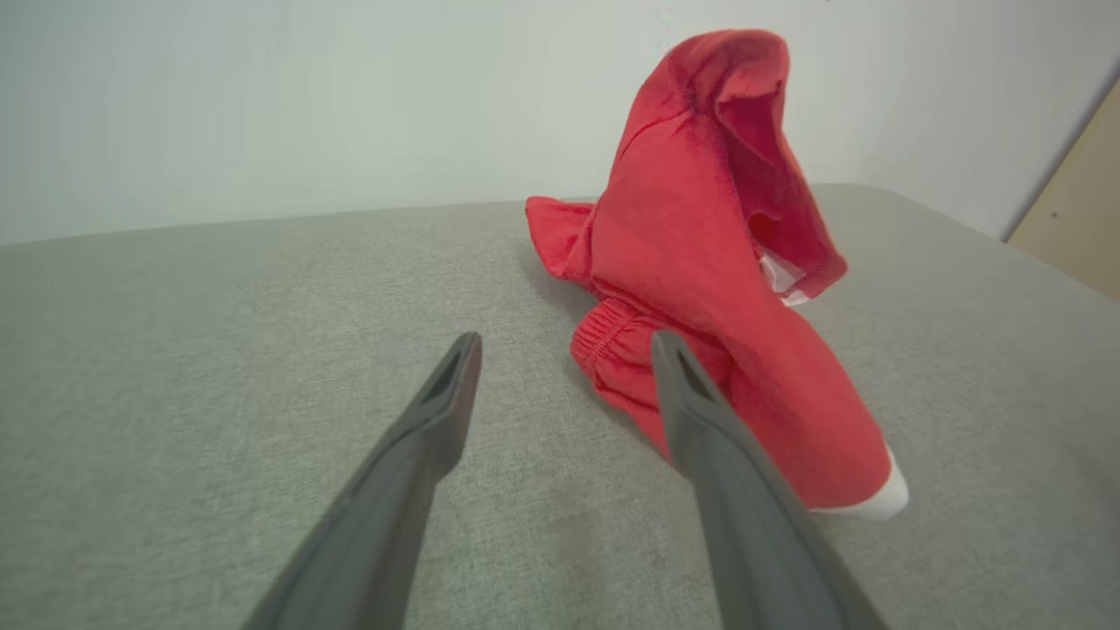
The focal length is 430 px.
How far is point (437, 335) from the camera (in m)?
0.227
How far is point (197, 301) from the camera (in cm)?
24.0
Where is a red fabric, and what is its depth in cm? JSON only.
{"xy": [705, 204], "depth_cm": 17.7}
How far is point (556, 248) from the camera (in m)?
0.250
